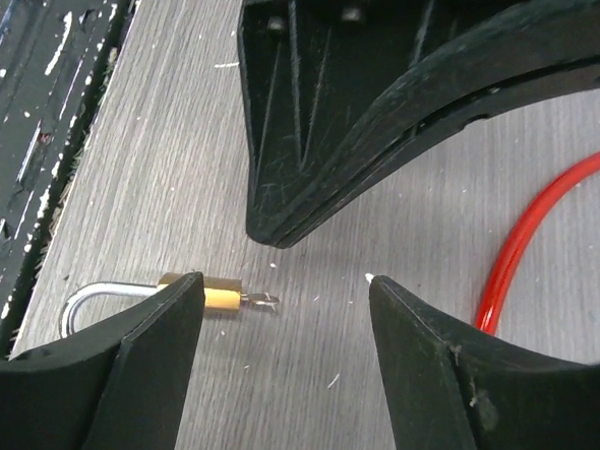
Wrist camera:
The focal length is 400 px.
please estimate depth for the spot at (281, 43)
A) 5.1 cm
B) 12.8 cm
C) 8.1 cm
B)
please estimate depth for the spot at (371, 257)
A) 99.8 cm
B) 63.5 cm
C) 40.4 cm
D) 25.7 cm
D)
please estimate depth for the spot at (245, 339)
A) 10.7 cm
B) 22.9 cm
B)
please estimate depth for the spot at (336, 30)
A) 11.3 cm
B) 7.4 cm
A)
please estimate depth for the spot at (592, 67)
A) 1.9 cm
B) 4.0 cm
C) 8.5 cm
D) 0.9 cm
C)
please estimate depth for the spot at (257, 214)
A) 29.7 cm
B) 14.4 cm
B)
